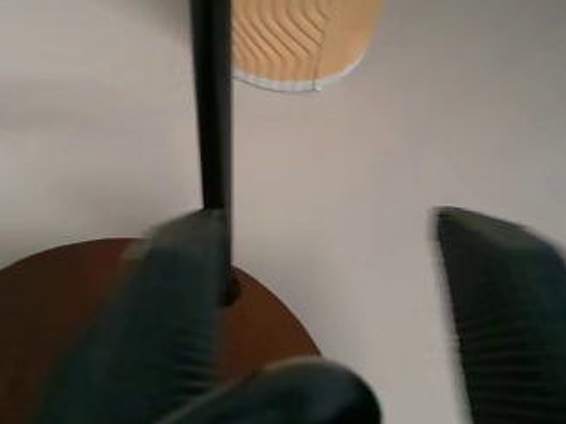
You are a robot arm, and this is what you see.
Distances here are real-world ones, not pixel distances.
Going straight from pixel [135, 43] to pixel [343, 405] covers 188 mm.
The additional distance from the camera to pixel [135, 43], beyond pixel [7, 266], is 58 mm.
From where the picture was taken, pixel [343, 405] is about 65 mm away.
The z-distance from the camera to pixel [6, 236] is 183 mm.
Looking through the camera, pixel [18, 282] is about 169 mm away.
